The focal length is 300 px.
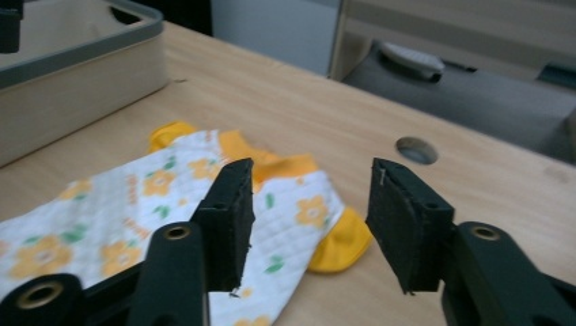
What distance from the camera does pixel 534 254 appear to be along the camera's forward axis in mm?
256

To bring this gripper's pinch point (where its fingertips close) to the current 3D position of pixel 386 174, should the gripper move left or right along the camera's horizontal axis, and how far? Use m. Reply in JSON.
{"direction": "right", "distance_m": 0.021}

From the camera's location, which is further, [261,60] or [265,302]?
[261,60]

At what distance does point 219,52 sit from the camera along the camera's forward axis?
1.618 ft

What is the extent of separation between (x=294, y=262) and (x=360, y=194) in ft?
0.358

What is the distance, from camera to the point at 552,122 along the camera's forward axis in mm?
1423

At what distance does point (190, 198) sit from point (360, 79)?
59.24 inches

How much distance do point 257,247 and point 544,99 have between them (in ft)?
6.560

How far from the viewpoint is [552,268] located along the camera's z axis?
24.8 centimetres

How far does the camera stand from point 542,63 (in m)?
1.013

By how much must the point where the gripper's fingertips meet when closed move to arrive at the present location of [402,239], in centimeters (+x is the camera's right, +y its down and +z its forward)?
(2.1, 1.4, -3.5)

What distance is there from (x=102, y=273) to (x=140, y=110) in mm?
218

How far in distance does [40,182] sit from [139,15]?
0.232m

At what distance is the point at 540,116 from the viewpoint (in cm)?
146.1

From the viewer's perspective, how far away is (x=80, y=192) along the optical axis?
0.809ft

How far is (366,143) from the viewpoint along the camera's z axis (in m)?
0.348

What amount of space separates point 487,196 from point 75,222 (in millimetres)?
375

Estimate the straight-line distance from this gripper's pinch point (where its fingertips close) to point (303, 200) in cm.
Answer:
13.5

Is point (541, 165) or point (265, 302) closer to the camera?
point (265, 302)

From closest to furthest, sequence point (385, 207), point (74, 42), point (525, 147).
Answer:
point (385, 207)
point (74, 42)
point (525, 147)

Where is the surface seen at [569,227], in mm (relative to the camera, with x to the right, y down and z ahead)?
(268, 62, 279)

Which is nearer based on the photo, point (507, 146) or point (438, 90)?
point (507, 146)

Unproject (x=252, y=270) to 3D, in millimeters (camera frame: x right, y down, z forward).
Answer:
(-25, 76, 208)

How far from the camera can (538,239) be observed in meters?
0.267

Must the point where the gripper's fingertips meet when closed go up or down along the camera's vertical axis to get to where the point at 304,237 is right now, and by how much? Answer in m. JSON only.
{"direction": "down", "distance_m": 0.050}

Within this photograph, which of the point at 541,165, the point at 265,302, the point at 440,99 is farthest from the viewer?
the point at 440,99

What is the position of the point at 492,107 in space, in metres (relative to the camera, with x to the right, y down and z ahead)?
(1.037, -0.277, 1.483)
